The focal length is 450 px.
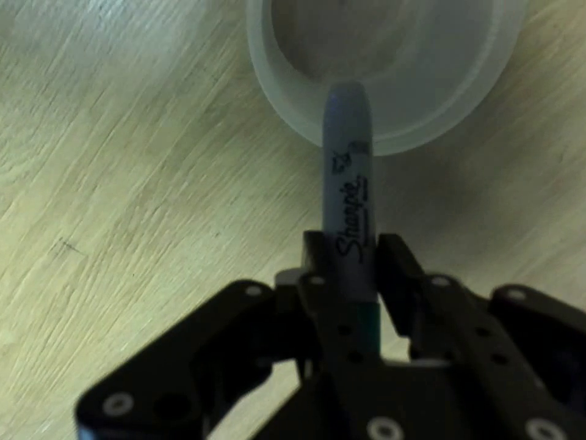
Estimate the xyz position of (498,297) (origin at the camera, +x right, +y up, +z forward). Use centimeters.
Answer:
(5.4, -2.1, 12.4)

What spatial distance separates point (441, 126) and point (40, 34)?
21.5cm

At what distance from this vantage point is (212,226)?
307 mm

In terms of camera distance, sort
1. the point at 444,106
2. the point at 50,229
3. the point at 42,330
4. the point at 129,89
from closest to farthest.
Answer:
1. the point at 444,106
2. the point at 129,89
3. the point at 50,229
4. the point at 42,330

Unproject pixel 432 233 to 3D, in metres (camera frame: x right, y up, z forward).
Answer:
(0.101, -0.010, 0.334)

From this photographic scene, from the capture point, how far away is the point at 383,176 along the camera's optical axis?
0.306 meters

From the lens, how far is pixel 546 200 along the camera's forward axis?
334 mm

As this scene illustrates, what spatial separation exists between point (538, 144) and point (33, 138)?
1.061 ft

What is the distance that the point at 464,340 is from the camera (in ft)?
0.317

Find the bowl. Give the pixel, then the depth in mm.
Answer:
(290,101), 229 mm

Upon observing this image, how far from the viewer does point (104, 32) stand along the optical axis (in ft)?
0.787

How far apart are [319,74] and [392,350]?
239 millimetres

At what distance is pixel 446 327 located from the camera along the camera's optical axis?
10.4 cm

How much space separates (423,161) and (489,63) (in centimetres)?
9.6

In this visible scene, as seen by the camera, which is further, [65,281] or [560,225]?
[560,225]

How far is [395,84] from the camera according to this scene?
266 millimetres

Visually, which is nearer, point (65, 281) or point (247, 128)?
point (247, 128)

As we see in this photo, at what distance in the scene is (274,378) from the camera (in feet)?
1.272
